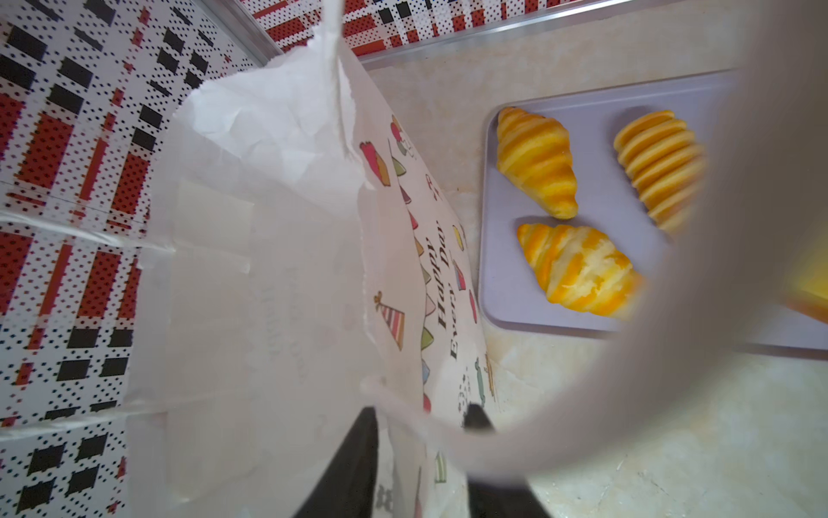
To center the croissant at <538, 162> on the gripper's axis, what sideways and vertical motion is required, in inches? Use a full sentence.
The sideways and vertical offset from the gripper's axis to the croissant at <538, 162> is 5.2 inches right and 1.2 inches up.
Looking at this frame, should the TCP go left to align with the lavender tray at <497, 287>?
No.
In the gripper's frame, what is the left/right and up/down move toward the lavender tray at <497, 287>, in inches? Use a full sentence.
In the tool frame, pointing the fingers straight at the lavender tray at <497, 287> calls for a shift of 3.7 inches right and 3.8 inches down.
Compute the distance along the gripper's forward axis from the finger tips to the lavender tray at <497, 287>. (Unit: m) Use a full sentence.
Ignoring sideways offset, the lavender tray at <497, 287> is ahead of the fingertips along the approach axis by 0.226 meters.
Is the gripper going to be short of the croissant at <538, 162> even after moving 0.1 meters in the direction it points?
Yes.
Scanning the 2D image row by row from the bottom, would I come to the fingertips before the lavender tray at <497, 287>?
Yes.
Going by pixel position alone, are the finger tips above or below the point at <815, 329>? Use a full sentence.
The finger tips appear below the point at <815, 329> in the picture.
